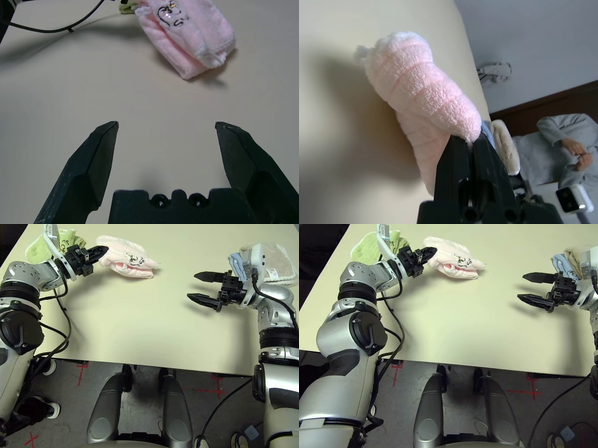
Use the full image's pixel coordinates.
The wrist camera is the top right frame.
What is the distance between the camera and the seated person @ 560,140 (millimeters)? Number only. 1154
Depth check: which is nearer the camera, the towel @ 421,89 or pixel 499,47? towel @ 421,89
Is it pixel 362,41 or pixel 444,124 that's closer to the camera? pixel 444,124
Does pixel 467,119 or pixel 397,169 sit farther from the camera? pixel 397,169
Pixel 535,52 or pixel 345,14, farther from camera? pixel 535,52
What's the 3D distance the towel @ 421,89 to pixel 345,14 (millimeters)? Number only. 154
